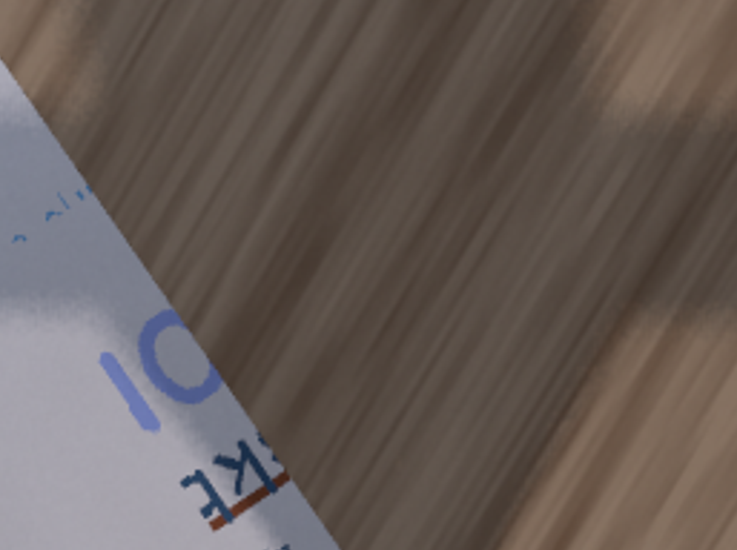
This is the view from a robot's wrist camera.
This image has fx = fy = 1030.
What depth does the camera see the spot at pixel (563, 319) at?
14.3 cm
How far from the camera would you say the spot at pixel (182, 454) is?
14.5 cm
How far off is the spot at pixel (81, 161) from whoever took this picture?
14.9 cm
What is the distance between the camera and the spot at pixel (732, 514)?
13.9 cm
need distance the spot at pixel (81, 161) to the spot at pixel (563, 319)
7.1 cm
